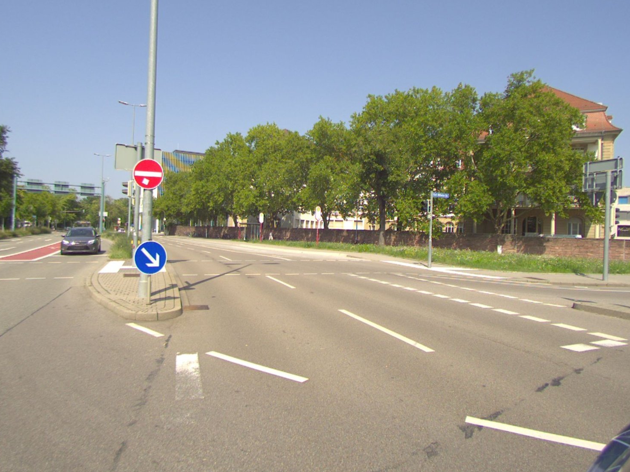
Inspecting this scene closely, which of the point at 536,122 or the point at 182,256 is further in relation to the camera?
the point at 536,122

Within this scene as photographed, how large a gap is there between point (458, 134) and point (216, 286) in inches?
1697

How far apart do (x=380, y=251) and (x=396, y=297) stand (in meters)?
18.5

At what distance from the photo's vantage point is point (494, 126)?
171 feet

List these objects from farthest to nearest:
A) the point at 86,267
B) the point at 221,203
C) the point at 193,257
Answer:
1. the point at 221,203
2. the point at 193,257
3. the point at 86,267

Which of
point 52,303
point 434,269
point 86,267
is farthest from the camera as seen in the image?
point 434,269

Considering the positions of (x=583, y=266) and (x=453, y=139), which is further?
(x=453, y=139)

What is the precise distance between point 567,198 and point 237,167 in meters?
41.7

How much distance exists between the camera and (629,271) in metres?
23.9

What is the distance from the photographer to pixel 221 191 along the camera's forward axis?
217 feet

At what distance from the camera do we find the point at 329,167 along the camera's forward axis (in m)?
52.9

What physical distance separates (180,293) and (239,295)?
1.34 metres

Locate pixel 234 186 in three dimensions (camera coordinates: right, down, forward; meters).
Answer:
(-12.22, -7.27, 63.79)

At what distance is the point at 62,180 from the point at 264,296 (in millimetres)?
58685

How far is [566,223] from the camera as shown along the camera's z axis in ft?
186

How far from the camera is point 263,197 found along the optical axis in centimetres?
6322

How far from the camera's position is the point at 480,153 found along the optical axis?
50.1 meters

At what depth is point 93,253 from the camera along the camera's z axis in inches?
864

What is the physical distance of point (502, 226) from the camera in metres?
49.5

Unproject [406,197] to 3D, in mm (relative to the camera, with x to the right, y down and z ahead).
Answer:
(11539, -4799, 55153)

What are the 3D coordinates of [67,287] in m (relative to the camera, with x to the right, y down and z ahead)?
(-6.14, 1.23, 10.16)

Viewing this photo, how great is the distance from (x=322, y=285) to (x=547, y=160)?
3845cm
